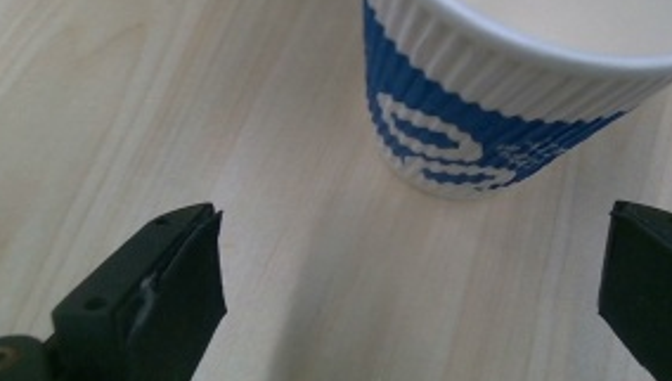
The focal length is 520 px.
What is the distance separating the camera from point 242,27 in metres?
0.180

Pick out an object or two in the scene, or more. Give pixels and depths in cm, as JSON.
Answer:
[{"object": "cup", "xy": [571, 57], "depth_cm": 7.4}]

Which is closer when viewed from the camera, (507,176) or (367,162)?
(507,176)

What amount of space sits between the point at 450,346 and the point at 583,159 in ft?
0.249

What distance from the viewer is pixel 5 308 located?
0.147m

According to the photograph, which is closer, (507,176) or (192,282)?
(192,282)

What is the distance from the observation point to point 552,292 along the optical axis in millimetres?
150

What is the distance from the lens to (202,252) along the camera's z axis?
3.43 inches

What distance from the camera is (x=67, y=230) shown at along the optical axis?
0.507 feet

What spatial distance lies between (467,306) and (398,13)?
0.302 ft

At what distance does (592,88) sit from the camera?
81 millimetres

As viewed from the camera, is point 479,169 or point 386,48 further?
point 479,169

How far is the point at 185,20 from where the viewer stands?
0.180 meters

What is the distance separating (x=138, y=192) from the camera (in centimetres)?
15.9

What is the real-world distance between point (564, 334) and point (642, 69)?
95 mm

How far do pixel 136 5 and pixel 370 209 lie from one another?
109 mm

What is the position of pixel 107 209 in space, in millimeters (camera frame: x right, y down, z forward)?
(-68, 6, 157)

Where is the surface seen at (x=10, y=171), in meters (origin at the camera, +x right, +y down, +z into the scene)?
(-0.099, -0.006, 0.160)
